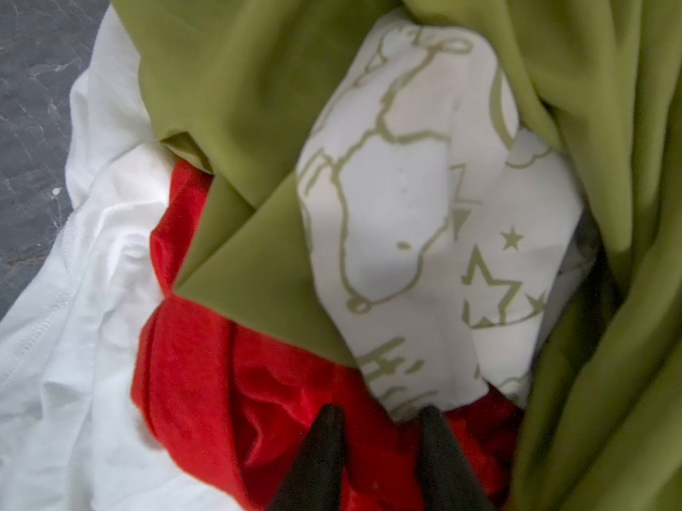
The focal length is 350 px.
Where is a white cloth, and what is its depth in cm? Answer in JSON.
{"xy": [417, 255], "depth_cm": 6.4}
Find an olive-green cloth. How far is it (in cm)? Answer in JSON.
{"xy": [649, 24], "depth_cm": 9.8}
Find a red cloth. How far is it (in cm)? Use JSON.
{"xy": [232, 392], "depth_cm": 11.3}
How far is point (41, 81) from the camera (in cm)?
19.2
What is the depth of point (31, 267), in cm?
18.4
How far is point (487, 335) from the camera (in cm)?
9.6
